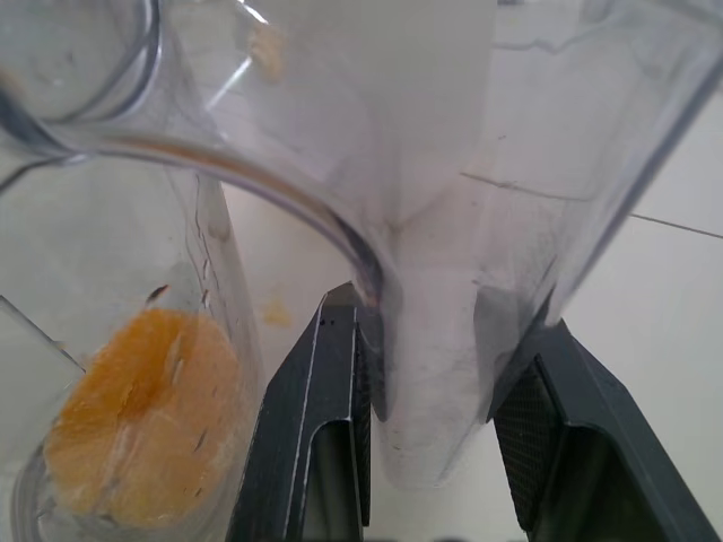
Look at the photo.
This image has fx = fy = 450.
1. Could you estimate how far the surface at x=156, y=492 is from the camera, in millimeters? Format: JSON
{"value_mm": 100}
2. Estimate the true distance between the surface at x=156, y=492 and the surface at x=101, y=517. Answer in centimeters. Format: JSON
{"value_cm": 1.4}
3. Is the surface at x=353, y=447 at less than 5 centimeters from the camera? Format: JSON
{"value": false}
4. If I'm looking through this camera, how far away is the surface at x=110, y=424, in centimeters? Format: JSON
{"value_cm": 10.2}
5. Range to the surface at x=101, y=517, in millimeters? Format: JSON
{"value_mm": 100}
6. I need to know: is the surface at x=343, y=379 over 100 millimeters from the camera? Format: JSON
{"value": false}
